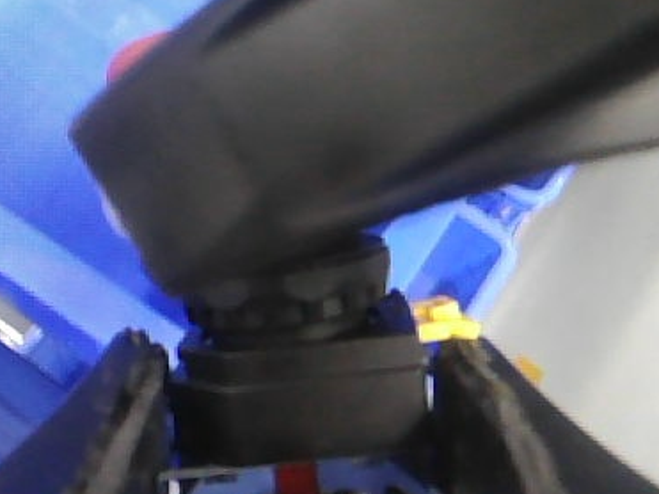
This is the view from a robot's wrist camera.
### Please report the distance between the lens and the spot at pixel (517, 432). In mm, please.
92 millimetres

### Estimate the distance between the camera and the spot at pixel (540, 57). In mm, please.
85 millimetres

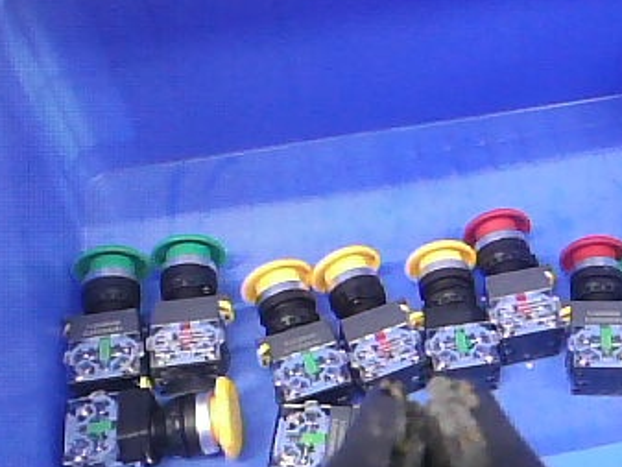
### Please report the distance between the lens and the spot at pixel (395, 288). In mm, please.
486 millimetres

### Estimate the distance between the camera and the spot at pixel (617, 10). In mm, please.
511 millimetres

